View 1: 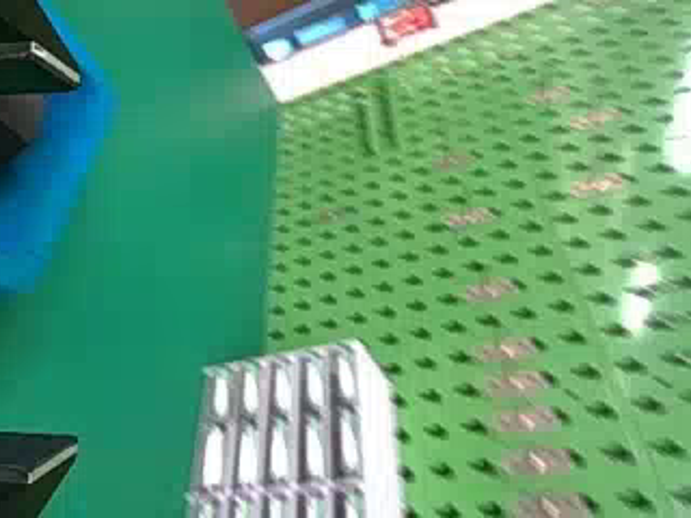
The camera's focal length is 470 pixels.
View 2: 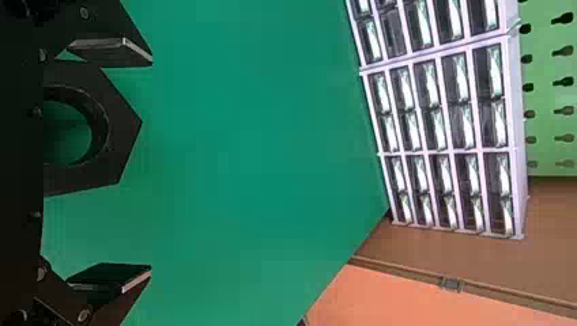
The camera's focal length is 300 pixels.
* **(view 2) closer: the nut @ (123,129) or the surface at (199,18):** The nut @ (123,129).
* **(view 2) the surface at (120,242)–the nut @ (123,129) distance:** 9.9 cm.
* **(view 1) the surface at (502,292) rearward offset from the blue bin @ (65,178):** 37.8 cm.
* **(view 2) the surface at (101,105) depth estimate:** 20.2 cm.
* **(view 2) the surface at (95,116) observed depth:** 21.3 cm.
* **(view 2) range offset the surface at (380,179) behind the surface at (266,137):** 22.1 cm.
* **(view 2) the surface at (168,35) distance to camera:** 28.1 cm.
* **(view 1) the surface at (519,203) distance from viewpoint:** 80.5 cm.
